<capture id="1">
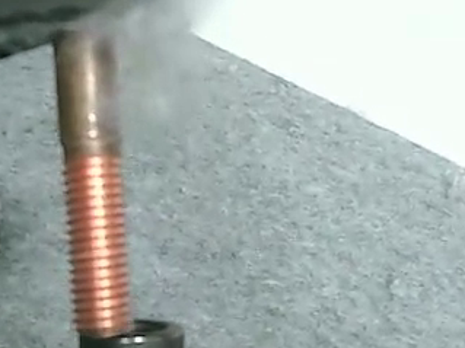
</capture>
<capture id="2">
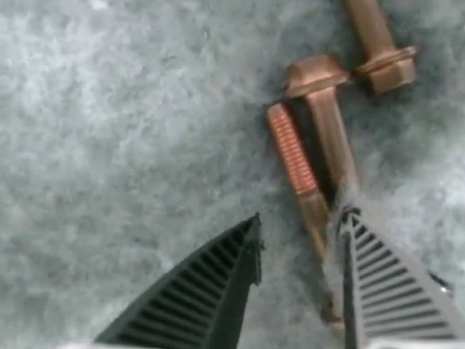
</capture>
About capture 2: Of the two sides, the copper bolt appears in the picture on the right.
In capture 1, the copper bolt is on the left.
